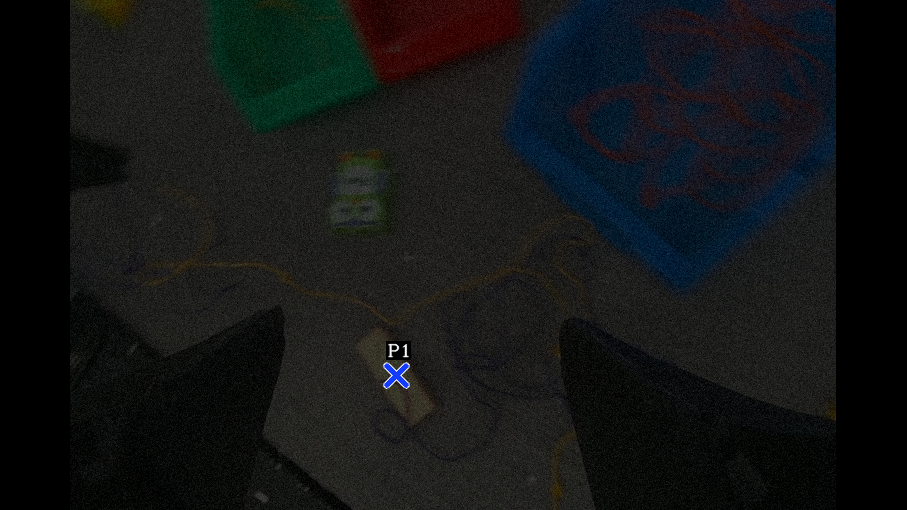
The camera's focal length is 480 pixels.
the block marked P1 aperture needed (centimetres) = 3.0
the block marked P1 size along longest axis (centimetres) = 7.7
